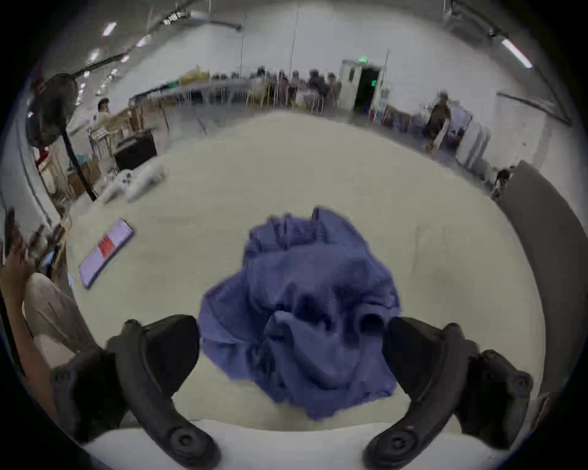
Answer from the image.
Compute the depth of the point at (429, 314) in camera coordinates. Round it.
Approximately 20 centimeters
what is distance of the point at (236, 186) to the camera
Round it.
Approximately 36 centimeters
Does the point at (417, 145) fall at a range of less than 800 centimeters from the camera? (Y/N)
Y
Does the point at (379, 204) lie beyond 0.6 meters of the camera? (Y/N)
N
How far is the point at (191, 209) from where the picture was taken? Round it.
Approximately 30 centimeters
